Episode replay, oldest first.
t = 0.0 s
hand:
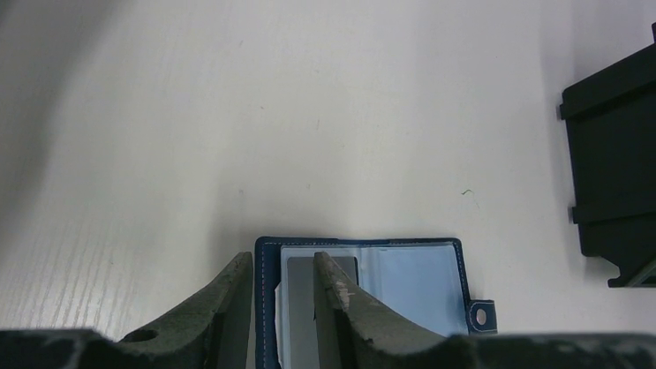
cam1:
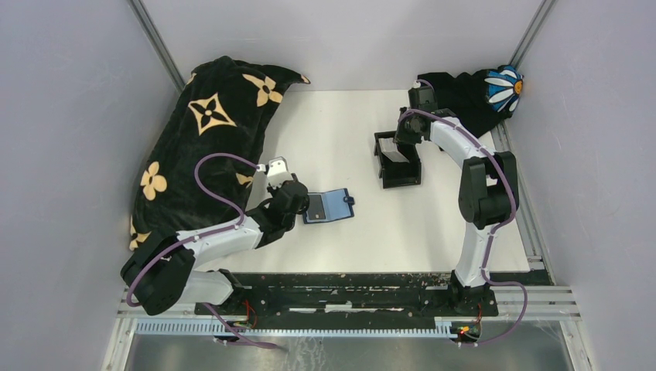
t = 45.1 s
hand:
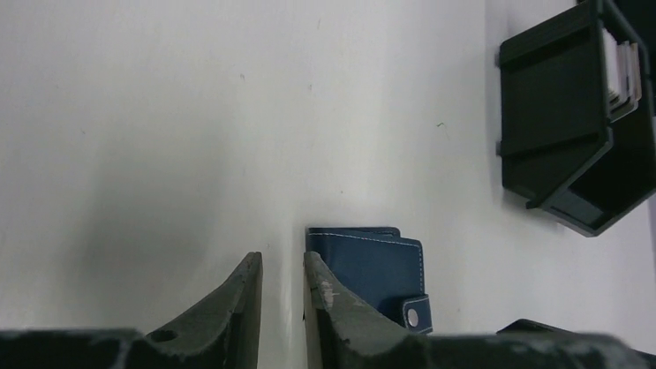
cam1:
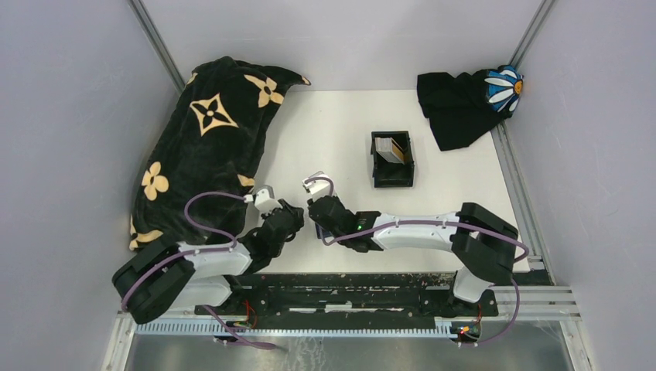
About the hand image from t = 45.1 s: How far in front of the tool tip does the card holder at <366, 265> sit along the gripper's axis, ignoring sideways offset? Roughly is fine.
Roughly 3 cm.
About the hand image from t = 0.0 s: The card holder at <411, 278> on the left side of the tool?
No.
